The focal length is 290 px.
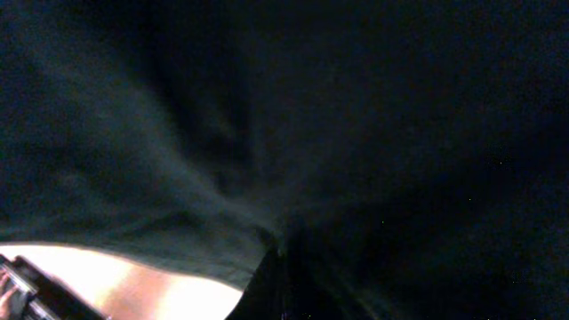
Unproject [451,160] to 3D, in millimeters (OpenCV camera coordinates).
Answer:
(44, 0, 75)

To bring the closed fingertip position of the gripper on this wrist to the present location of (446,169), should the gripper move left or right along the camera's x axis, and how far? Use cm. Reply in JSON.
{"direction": "right", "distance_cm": 4.4}

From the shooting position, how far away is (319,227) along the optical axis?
0.10m

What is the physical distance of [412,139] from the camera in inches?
2.96

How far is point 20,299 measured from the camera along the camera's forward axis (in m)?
0.40

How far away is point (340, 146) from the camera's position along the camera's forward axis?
0.278ft

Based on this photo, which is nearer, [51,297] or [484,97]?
[484,97]

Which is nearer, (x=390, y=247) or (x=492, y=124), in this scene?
(x=492, y=124)

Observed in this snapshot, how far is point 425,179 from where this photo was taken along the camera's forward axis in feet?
0.26

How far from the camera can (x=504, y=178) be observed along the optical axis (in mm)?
72

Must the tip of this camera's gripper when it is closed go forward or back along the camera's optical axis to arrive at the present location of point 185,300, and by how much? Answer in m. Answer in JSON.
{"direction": "forward", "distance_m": 0.102}

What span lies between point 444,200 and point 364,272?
3.6 centimetres

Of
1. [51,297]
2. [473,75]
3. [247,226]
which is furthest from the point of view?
[51,297]

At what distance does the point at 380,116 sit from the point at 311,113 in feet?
0.06

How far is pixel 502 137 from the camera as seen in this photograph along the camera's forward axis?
6.8cm

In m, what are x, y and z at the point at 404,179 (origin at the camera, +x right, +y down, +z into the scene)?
(0.035, 0.006, 0.082)

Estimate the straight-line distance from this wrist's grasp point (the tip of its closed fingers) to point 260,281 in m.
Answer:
0.03

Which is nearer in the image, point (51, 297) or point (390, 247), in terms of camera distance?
point (390, 247)

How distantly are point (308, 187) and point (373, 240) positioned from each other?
28mm

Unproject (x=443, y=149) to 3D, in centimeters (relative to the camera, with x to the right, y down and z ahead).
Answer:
(4.2, -0.2, 7.4)

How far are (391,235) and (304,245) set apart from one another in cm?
2.9

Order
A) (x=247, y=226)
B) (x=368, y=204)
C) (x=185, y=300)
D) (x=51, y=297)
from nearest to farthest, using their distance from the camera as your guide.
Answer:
(x=368, y=204) < (x=247, y=226) < (x=185, y=300) < (x=51, y=297)

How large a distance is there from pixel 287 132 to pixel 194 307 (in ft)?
0.53

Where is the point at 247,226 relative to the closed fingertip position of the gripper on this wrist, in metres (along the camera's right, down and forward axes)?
(-0.014, -0.008, 0.021)

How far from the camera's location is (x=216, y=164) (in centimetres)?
11.2

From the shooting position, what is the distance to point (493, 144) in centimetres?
6.9

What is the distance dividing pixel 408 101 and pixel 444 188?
0.091ft
